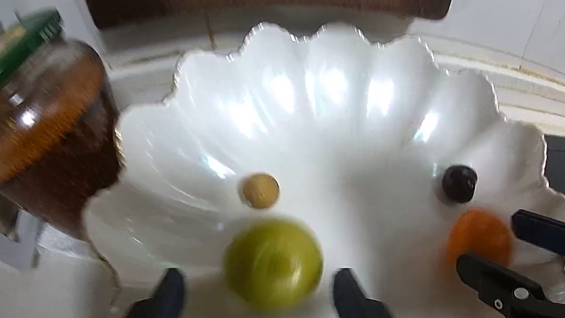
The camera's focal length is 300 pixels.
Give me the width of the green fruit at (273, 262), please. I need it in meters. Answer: About 0.04 m, judging by the image.
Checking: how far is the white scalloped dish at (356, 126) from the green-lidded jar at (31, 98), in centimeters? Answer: I get 22 cm.
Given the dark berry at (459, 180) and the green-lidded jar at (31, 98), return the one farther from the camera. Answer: Looks like the dark berry.
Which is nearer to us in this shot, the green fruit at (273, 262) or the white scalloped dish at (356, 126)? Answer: Looks like the green fruit.
